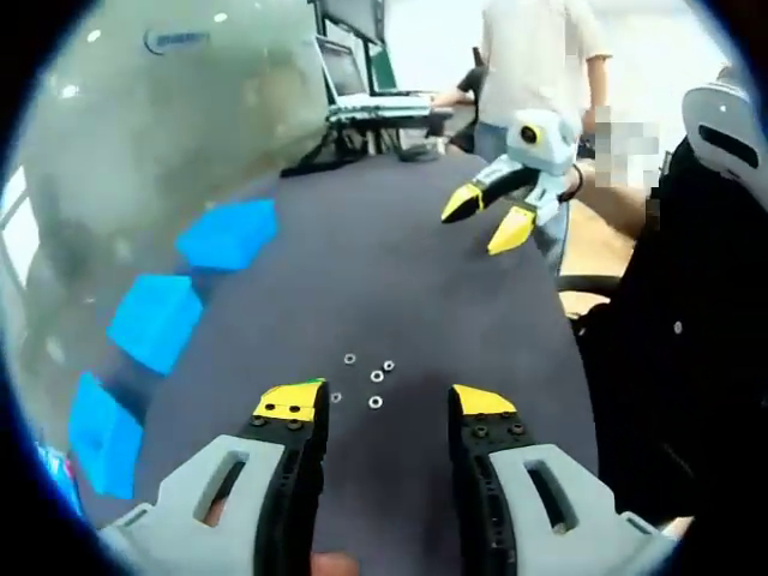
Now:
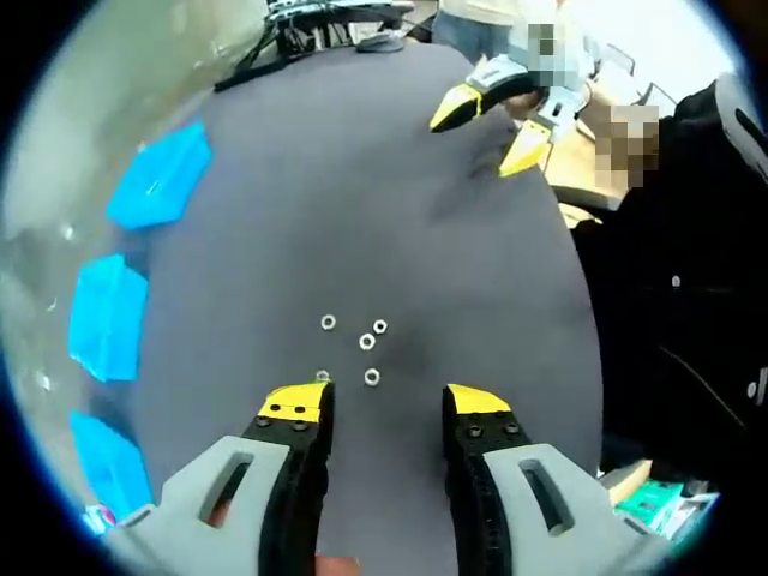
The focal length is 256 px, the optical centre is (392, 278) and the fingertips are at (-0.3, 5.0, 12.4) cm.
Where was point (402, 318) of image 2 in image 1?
[409, 362]
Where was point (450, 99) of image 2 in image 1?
[457, 196]
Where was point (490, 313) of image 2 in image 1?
[484, 365]
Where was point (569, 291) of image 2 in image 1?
[560, 352]
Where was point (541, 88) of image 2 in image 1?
[531, 182]
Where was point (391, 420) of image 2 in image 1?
[396, 442]
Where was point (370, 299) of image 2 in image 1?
[384, 344]
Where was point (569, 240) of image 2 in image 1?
[562, 310]
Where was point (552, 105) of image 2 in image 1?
[538, 191]
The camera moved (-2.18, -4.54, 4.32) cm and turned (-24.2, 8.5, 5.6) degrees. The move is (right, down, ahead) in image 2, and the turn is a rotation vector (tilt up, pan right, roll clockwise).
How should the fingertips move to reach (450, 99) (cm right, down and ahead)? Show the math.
In image 1: (457, 196)
Lens distortion: too large to triangulate
Depth ~ 16.6 cm
Right of the camera ~ 4.7 cm
Down from the camera ~ -14.6 cm
Offset = (right, down, depth) - fingertips = (4.7, -14.6, 16.6) - (-0.3, 5.0, 12.4) = (5.0, -19.6, 4.2) cm
Between the fingers? no
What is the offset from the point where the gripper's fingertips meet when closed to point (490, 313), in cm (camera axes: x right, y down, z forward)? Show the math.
In image 1: (484, 365)
Lens distortion: too large to triangulate
Depth ~ 16.6 cm
Right of the camera ~ 6.7 cm
Down from the camera ~ 2.4 cm
Offset = (right, down, depth) - fingertips = (6.7, 2.4, 16.6) - (-0.3, 5.0, 12.4) = (7.0, -2.6, 4.2) cm
Between the fingers? no
